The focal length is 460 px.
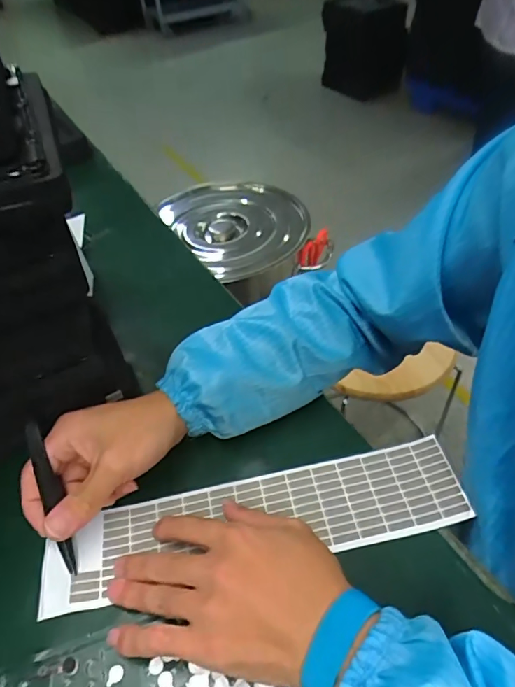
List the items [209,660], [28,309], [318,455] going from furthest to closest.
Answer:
[318,455] → [28,309] → [209,660]

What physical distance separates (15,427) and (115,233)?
336 mm

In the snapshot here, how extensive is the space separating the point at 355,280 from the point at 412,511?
19.0 cm

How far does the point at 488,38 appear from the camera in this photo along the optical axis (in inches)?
66.09

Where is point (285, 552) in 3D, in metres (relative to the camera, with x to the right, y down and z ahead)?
(0.017, 0.129, 0.281)

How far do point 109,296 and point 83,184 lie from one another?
248mm

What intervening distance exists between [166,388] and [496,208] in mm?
263

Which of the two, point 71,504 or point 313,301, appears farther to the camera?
point 313,301

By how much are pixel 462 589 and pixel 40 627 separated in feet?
0.949

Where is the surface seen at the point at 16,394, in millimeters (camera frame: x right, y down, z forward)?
(-190, 40, 361)

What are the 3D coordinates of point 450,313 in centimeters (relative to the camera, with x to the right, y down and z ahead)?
(15.0, -2.3, 35.4)

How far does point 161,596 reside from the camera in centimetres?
29.6

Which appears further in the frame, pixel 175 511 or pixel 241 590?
pixel 175 511

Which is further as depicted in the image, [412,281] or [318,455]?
[318,455]

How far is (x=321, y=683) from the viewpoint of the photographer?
234mm

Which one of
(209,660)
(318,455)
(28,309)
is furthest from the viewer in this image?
(318,455)

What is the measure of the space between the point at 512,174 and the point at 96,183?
604mm

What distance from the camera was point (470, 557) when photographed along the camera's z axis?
324 millimetres

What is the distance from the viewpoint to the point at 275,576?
0.269 meters

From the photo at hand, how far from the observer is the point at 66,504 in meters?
0.320

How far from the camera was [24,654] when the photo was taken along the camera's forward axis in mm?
305

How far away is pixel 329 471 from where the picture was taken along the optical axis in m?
0.374

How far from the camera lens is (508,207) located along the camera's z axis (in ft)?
0.879
